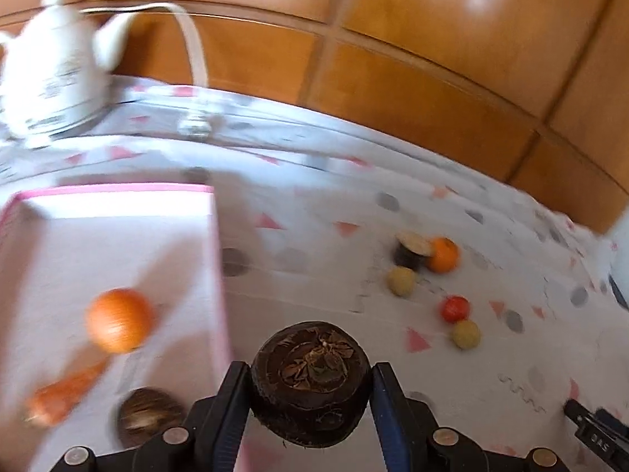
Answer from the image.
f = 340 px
- In the real world, how wide is the dark brown round fruit (centimetres)?
= 4.0
- For this image, determine the depth of the pink-rimmed tray. (Unit: centimetres)
= 23.4
- whats closer to the camera the white teapot or the dark brown round fruit
= dark brown round fruit
- How much distance separates the camera from the carrot (centimetres)?
= 14.7
